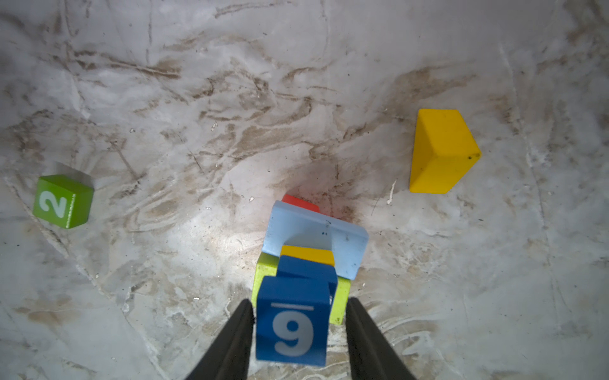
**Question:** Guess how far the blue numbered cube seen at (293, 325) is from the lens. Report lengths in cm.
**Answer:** 8.5 cm

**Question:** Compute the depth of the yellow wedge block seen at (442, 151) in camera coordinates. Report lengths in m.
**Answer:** 0.133 m

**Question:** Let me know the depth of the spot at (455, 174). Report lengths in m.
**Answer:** 0.146 m

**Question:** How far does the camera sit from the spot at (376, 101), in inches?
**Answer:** 6.1 in

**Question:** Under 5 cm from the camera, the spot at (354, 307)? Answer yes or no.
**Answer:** no

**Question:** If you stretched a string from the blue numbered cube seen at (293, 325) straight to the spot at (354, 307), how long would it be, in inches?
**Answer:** 1.0 in

